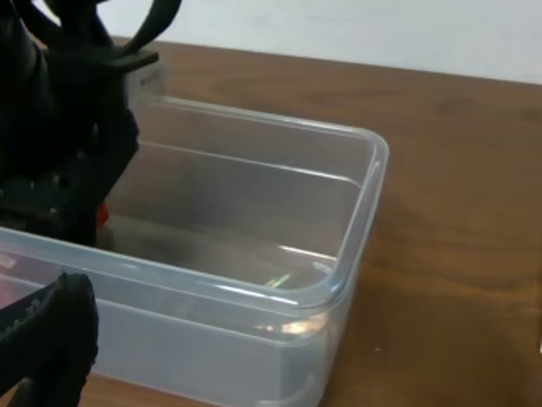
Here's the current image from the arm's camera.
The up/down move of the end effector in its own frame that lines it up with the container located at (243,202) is 11.2 cm down.
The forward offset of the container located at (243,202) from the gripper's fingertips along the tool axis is 21.7 cm.
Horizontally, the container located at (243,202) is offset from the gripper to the left.
